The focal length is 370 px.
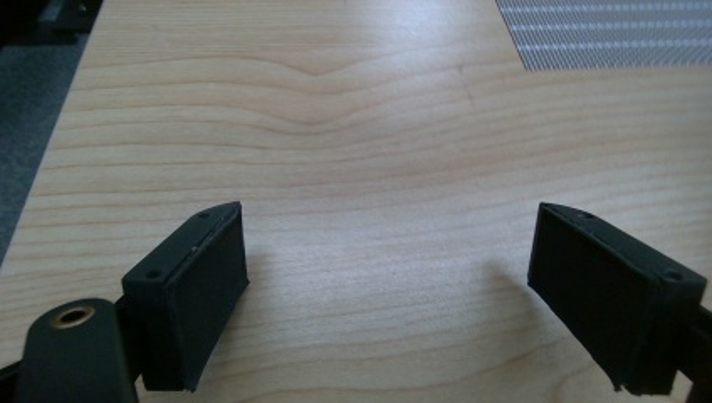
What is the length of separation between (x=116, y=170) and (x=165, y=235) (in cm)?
3.1

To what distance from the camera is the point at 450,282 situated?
10.4 cm

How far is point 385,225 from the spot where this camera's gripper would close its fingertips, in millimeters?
2

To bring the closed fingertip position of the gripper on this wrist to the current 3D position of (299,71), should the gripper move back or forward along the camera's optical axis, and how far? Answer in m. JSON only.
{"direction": "forward", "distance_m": 0.028}

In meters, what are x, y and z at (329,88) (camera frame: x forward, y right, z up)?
(0.138, -0.010, 0.043)

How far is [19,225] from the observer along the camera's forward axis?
109 millimetres

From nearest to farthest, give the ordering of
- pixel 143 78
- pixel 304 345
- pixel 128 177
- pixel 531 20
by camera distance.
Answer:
pixel 304 345
pixel 128 177
pixel 143 78
pixel 531 20

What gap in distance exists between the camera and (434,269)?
0.346ft

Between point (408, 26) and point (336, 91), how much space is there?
4.9 cm

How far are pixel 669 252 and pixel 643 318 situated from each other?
6.8 cm

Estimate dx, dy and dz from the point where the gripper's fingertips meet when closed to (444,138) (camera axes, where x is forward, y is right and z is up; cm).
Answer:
(1.4, 2.1, 3.0)

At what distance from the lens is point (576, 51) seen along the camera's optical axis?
5.96 inches

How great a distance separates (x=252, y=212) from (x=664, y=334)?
0.329 ft

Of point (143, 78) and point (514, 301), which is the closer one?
point (514, 301)

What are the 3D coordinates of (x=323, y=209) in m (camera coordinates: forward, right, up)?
(0.114, -0.010, -0.002)

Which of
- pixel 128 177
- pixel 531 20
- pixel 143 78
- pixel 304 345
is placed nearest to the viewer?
pixel 304 345

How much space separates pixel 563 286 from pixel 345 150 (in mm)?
76

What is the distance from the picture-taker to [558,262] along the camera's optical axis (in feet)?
0.27

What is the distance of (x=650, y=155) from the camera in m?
0.13

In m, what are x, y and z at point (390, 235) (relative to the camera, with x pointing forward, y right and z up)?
(0.110, 0.010, -0.010)

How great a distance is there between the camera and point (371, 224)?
0.366 feet

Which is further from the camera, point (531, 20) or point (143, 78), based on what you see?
point (531, 20)

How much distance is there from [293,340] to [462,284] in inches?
1.94

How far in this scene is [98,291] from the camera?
101mm

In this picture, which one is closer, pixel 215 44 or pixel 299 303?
pixel 299 303

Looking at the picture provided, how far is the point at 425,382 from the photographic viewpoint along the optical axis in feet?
0.30

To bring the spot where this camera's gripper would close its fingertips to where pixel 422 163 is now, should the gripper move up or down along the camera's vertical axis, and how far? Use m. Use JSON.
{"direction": "up", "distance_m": 0.020}
